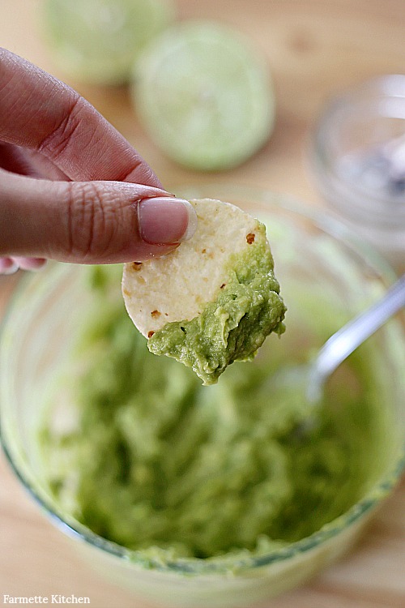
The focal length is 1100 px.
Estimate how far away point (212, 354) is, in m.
0.287
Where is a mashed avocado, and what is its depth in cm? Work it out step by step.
Location: (203, 443)
Opposite edges: (45, 421), (383, 468)
Apparent size = √((383 - 45)² + (468 - 421)²) = 341 px
True size ≈ 11.5 cm
Depth = focal length × true size / apparent size = 1100 × 11.5 / 341 = 37.1 cm
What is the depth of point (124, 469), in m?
0.372
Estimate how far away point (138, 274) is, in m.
0.291
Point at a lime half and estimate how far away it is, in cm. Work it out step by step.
Location: (204, 96)
Opposite edges: (167, 31), (243, 160)
Apparent size = √((243 - 167)² + (160 - 31)²) = 150 px
True size ≈ 6.3 cm
Depth = focal length × true size / apparent size = 1100 × 6.3 / 150 = 46.2 cm
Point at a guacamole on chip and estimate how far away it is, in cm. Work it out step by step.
Location: (208, 293)
Opposite edges: (171, 356), (253, 218)
Apparent size = √((253 - 171)² + (356 - 218)²) = 161 px
True size ≈ 4.2 cm
Depth = focal length × true size / apparent size = 1100 × 4.2 / 161 = 28.7 cm
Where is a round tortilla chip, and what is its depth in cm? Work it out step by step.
Location: (189, 268)
Opposite edges: (134, 320), (247, 213)
Apparent size = √((247 - 134)² + (320 - 213)²) = 156 px
True size ≈ 4.1 cm
Depth = focal length × true size / apparent size = 1100 × 4.1 / 156 = 28.9 cm
